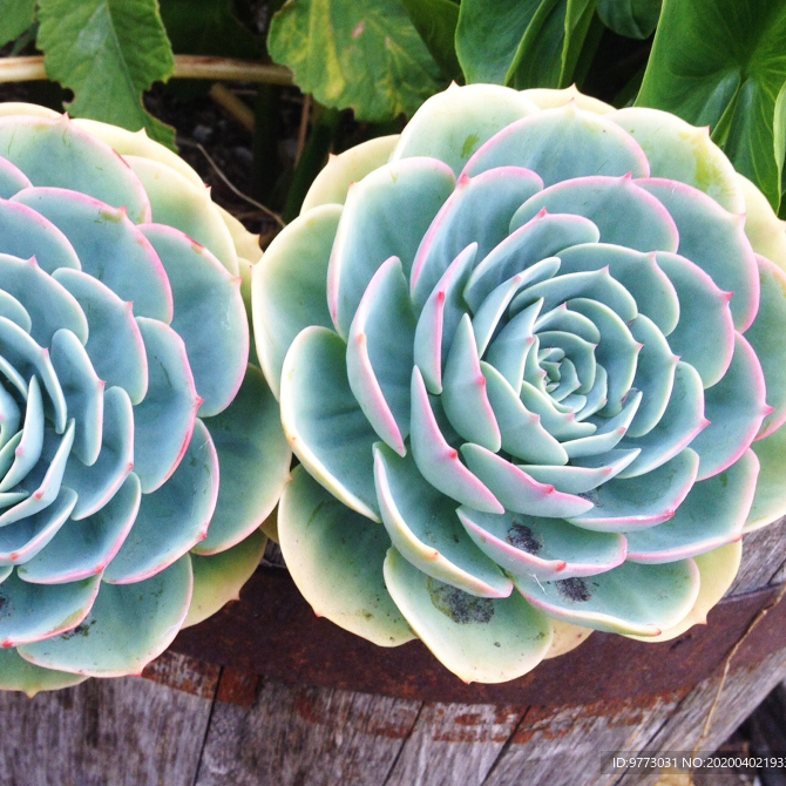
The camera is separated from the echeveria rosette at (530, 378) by 39.0 cm.
